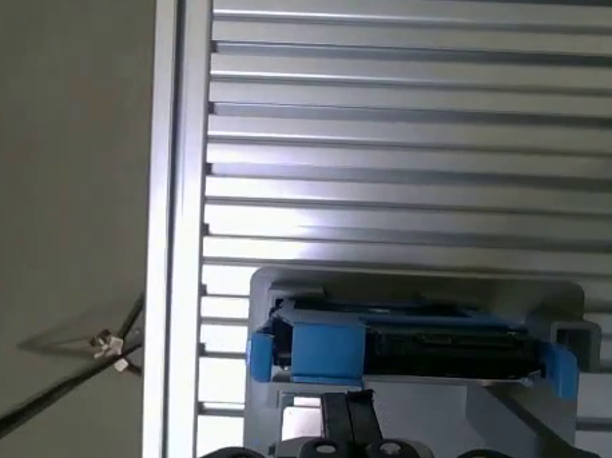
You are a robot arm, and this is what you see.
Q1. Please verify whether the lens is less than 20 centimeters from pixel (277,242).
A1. Nope.

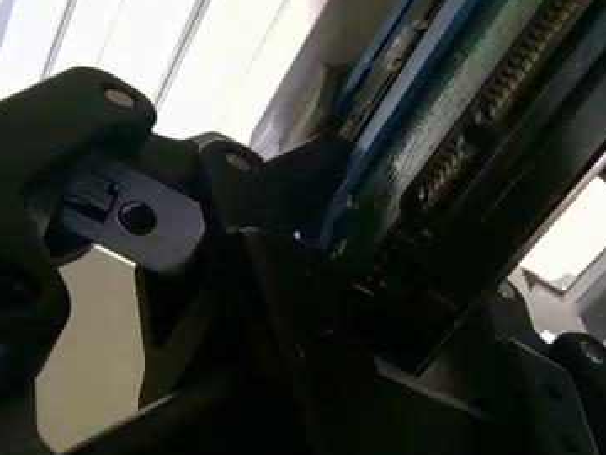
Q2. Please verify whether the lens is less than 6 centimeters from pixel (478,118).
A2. Nope.

